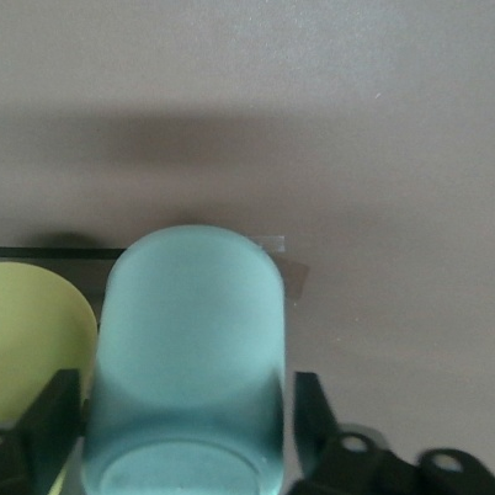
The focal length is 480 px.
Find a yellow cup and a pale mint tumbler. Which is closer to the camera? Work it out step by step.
Yellow cup: at (4, 324), depth: about 17.1 cm
Pale mint tumbler: at (185, 432), depth: about 11.7 cm
Compare the depths: 11.7 < 17.1
Closer: pale mint tumbler
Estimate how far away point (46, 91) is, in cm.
26.2
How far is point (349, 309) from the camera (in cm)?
29.3
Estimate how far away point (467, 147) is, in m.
0.261
